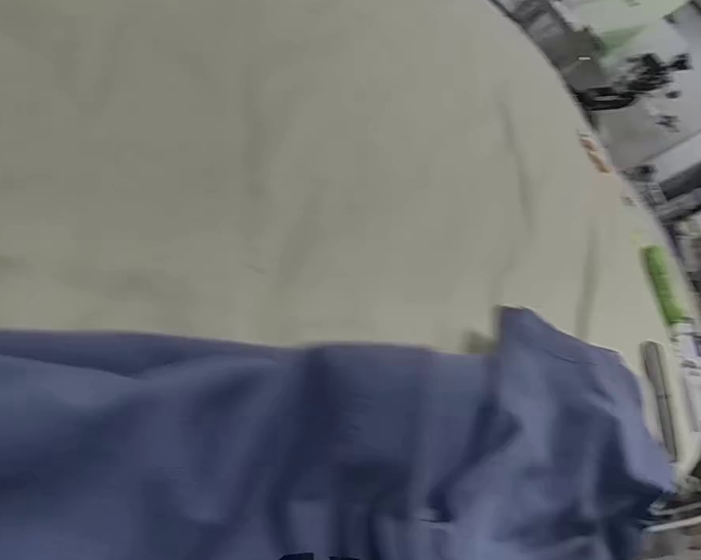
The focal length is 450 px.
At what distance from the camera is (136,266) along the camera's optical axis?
14.1 cm

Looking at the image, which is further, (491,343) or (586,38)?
(586,38)

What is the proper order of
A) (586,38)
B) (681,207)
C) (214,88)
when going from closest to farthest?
(214,88), (586,38), (681,207)

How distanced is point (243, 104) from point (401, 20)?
0.31 m

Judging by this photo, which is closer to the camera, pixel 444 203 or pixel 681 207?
pixel 444 203

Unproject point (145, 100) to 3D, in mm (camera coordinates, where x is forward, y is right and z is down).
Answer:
(168, -84, -79)

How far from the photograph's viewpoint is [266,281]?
175mm

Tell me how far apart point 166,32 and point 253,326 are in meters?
0.16

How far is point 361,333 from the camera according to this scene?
19.6 cm

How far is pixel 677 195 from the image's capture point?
8460mm

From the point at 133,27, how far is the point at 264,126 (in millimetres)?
86

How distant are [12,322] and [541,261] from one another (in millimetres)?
356

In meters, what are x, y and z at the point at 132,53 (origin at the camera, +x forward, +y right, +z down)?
(0.176, -0.097, -0.109)

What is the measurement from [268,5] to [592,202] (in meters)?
0.52

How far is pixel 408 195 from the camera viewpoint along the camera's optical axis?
10.24 inches

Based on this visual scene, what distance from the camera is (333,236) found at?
0.21 m

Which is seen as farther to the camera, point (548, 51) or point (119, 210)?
point (548, 51)

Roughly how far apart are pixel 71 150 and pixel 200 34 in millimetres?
113

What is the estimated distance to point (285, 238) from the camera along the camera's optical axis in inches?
7.42

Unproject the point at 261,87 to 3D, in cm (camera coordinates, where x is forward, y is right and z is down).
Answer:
(21.8, -4.4, -10.2)

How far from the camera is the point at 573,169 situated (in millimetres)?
604

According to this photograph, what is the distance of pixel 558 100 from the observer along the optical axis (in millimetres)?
867

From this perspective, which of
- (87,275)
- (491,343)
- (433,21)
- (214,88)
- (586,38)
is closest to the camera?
(87,275)
